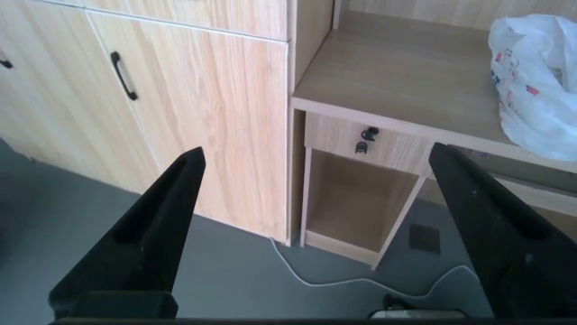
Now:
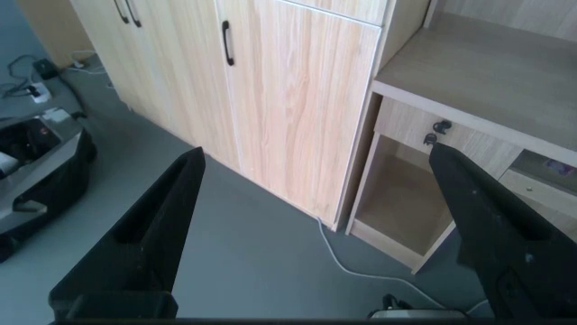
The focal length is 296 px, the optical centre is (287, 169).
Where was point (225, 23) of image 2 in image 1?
[114, 54]
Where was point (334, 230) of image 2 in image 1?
[288, 245]
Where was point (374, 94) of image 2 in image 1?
[296, 110]
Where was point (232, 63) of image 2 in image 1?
[134, 97]
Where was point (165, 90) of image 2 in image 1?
[66, 134]
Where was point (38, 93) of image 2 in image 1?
out of view
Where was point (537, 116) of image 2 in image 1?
[454, 109]
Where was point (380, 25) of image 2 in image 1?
[285, 41]
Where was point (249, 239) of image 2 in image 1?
[200, 277]
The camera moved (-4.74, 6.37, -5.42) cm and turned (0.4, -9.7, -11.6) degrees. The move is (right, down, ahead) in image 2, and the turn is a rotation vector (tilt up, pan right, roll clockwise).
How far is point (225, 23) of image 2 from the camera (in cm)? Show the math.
Match in image 1: (114, 54)
Lens distortion: small
With the camera's turn undone = (114, 54) rotated by (-0.4, 9.7, 11.6) degrees = (199, 39)
Shift in x = 199 - 225 = -26 px
Pixels from centre = 199 - 287 = -88 px
Depth = (focal length * move right - pixels from centre * move ahead) / shift = (296 * (-4.74) - (-88) * (-5.42)) / (-26) = (-1403.04 - 476.96) / (-26) = -1880 / (-26) = 72.3 cm
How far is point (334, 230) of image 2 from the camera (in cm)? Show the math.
Match in image 1: (288, 245)
Lens distortion: small
With the camera's turn undone = (288, 245) rotated by (-0.4, 9.7, 11.6) degrees = (322, 252)
Shift in y = 252 - 230 = 22 px
Pixels from centre = 252 - 169 = 83 px
Depth = (focal length * move down - pixels from centre * move ahead) / shift = (296 * 6.37 - 83 * (-5.42)) / 22 = (1885.52 - (-449.86)) / 22 = 2335.38 / 22 = 106.2 cm
